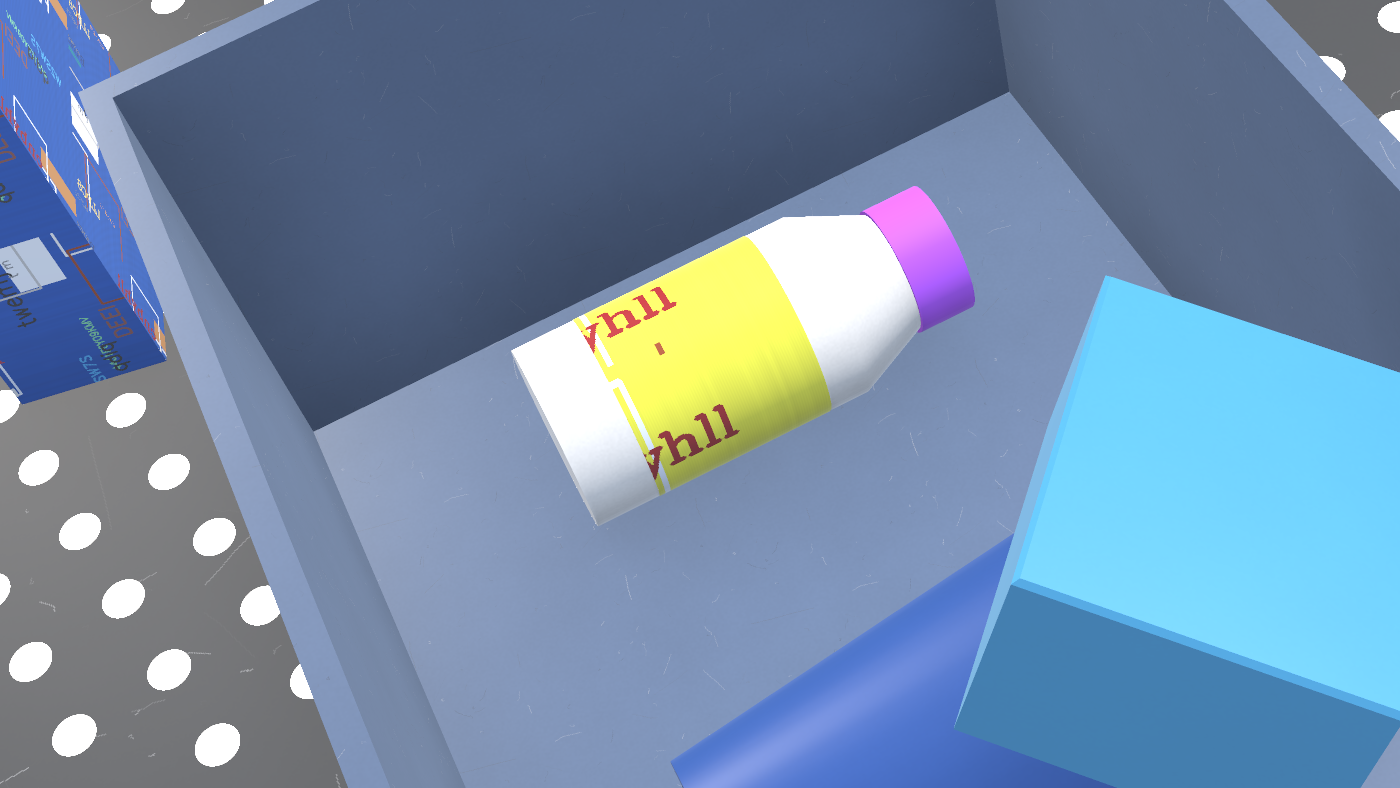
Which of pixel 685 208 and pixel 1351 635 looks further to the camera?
pixel 685 208

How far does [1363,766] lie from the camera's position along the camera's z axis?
337 millimetres

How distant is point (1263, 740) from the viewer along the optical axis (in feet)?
1.117

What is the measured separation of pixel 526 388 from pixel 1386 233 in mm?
221

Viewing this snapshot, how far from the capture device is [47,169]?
527 millimetres

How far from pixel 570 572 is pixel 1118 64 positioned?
0.161m

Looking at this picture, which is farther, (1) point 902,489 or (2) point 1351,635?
(1) point 902,489

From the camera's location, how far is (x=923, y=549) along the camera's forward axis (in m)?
0.497

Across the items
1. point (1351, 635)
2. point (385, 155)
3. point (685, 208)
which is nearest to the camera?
point (1351, 635)

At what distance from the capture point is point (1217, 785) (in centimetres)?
35.1

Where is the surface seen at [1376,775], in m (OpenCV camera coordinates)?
(0.130, 0.073, 0.446)

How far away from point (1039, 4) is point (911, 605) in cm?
16.0

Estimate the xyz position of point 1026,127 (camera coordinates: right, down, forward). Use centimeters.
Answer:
(7.9, -6.4, 56.1)

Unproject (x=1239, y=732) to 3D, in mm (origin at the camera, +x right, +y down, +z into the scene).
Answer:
(79, 50, 341)

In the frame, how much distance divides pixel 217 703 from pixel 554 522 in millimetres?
85

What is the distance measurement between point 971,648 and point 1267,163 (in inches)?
4.26

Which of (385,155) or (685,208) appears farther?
(685,208)

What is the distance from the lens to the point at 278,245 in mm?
506

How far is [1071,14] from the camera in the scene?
49.6cm

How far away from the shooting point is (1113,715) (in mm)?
347

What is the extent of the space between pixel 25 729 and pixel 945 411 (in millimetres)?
219

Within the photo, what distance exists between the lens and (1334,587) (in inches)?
13.47

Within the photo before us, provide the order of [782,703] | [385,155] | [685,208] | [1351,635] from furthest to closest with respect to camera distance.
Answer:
[685,208] → [385,155] → [782,703] → [1351,635]
